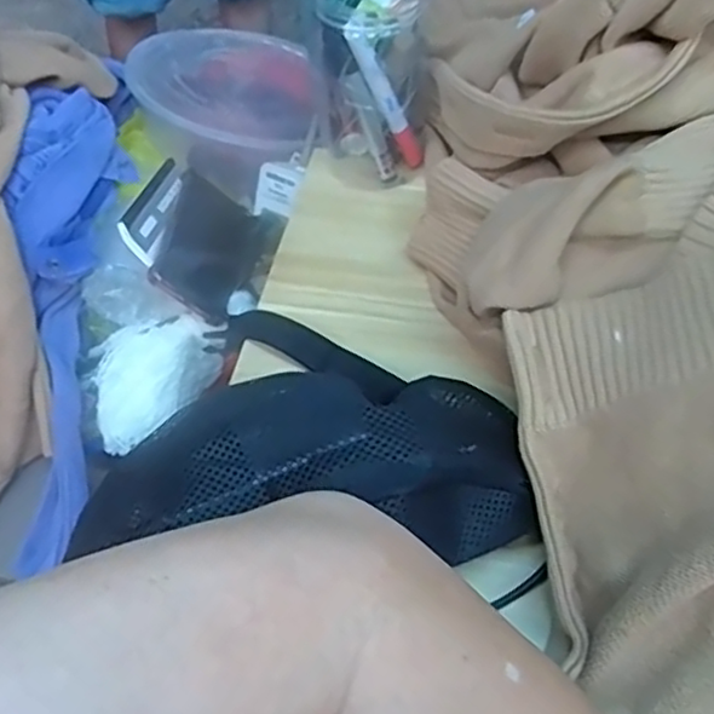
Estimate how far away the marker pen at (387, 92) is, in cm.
59.4
